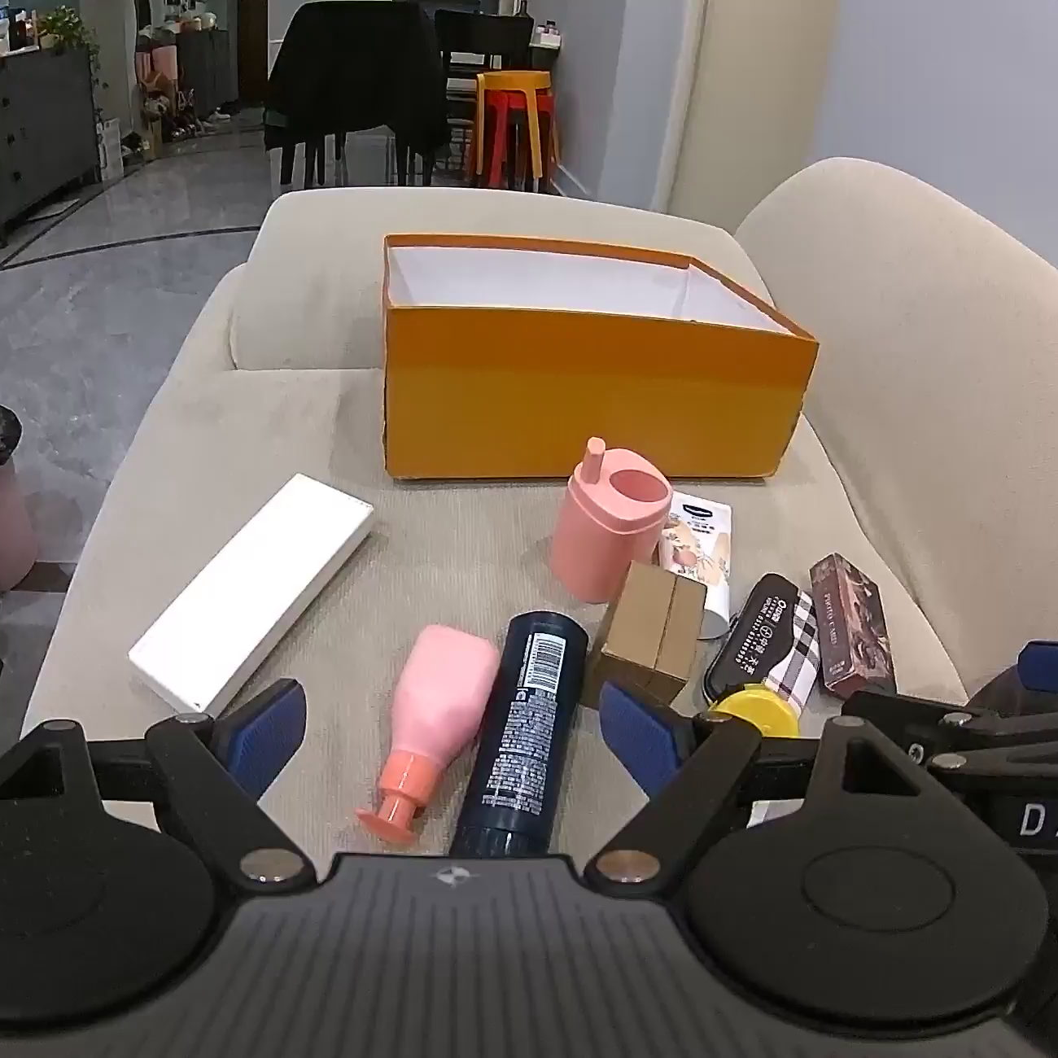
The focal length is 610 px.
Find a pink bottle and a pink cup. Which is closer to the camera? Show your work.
Pink bottle: at (442, 709), depth ≈ 26.0 cm
Pink cup: at (603, 530), depth ≈ 30.3 cm
Compare the depths: 26.0 < 30.3
Closer to the camera: pink bottle
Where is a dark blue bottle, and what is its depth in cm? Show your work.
Pixel: (522, 733)
Edges: (483, 730), (567, 749)
Apparent span = √((567 − 483)² + (749 − 730)²) = 86 px
True span ≈ 4.0 cm
Depth = focal length × true span ÷ apparent span = 610 × 4.0 ÷ 86 = 28.4 cm
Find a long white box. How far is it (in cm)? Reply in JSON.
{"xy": [255, 591], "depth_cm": 30.1}
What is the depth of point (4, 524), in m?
0.693
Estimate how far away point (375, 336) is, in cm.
52.4
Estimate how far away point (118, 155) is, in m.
2.522
